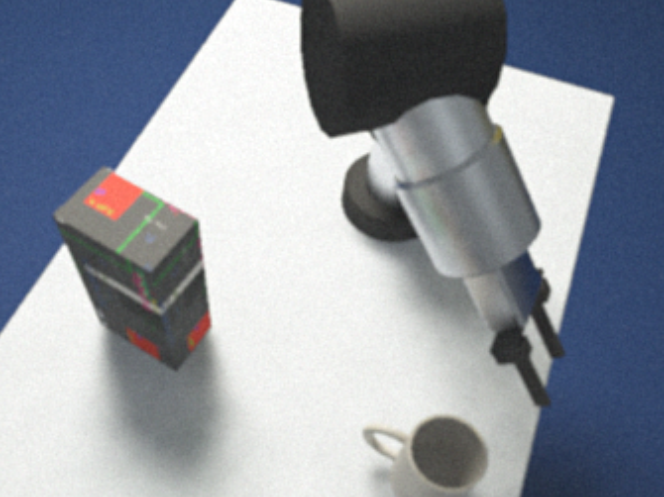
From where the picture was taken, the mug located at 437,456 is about 0.594m away.
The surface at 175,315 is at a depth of 0.555m.
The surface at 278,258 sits 0.712m from the camera.
